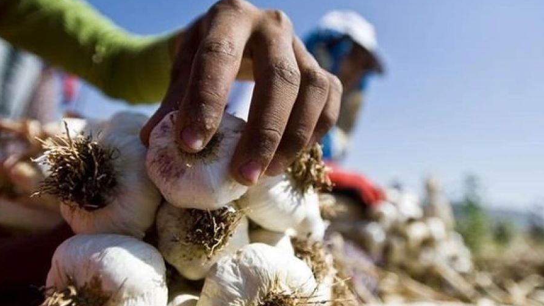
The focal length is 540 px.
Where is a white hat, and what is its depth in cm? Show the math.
Location: (354, 30)
Edges: (329, 12), (382, 66)
Size in pixels = sqrt((382 - 329)^2 + (66 - 12)^2) = 76 px
True size: about 19.5 cm
Distance = focal length * true size / size in pixels = 540 * 19.5 / 76 = 138.6 cm
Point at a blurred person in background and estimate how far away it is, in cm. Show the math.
Location: (354, 73)
Edges: (335, 10), (343, 195)
Size in pixels = sqrt((343 - 335)^2 + (195 - 10)^2) = 185 px
True size: about 46.0 cm
Distance = focal length * true size / size in pixels = 540 * 46.0 / 185 = 134.3 cm
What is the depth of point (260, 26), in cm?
42.0
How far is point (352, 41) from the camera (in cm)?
133.2
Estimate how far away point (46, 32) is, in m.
0.74
